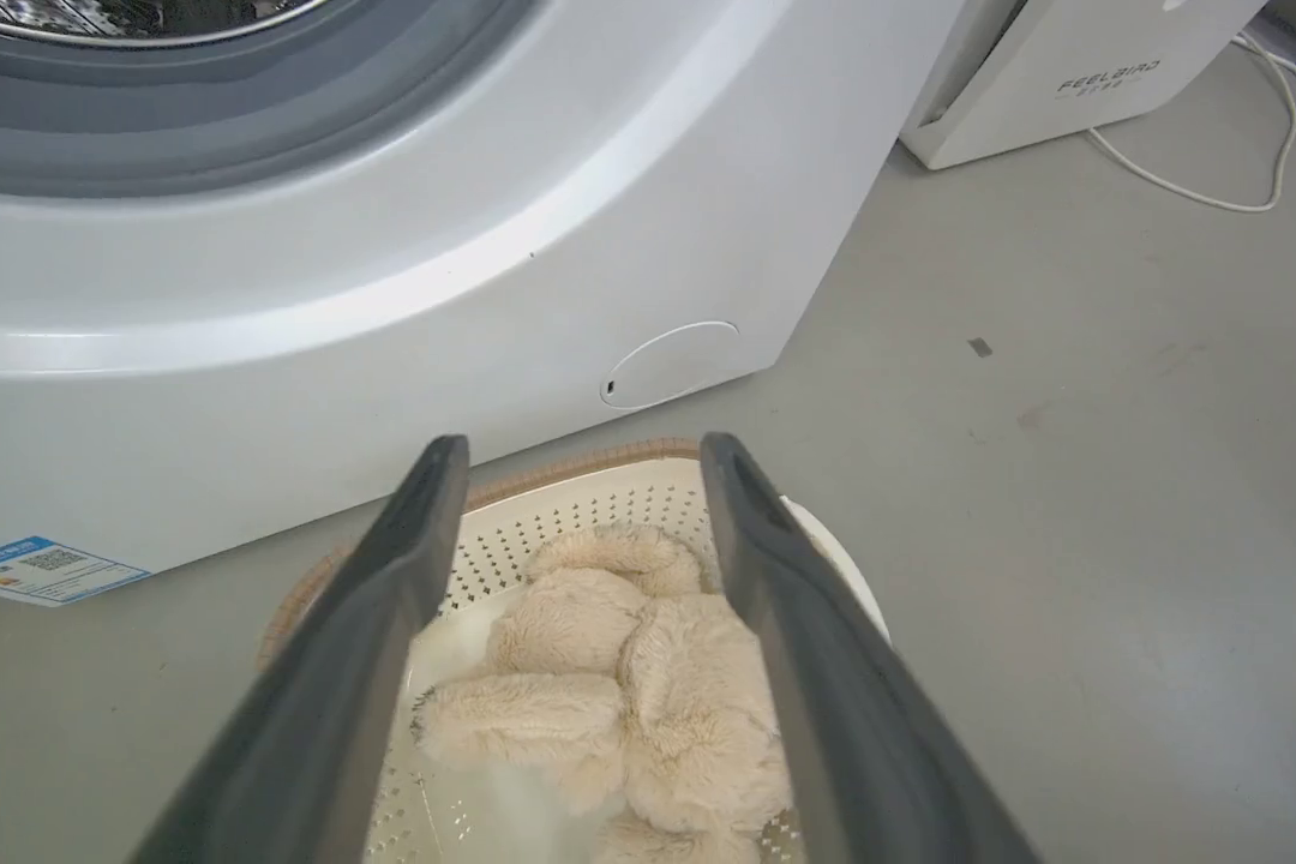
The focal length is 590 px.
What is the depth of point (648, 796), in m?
0.292
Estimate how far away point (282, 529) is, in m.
0.452
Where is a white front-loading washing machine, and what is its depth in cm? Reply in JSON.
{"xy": [257, 238], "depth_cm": 25.0}
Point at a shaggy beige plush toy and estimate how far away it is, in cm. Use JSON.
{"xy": [615, 697], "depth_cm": 30.3}
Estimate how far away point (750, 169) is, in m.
0.290
